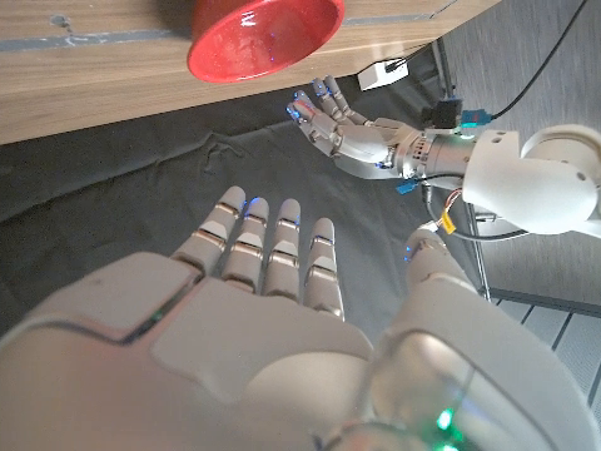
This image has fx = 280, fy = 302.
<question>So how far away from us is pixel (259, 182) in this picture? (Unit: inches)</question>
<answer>25.2</answer>
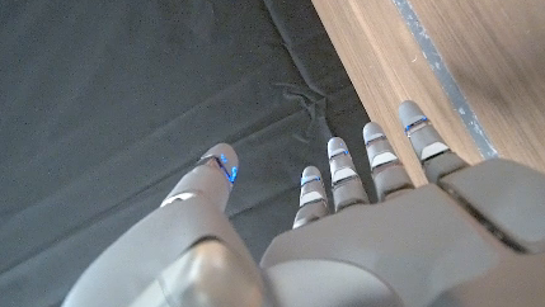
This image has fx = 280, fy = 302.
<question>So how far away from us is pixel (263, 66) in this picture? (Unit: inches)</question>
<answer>20.2</answer>
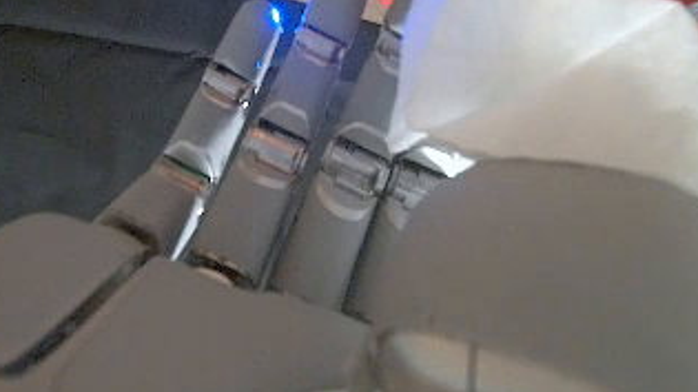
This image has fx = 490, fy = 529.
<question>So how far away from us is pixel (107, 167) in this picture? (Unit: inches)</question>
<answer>19.5</answer>
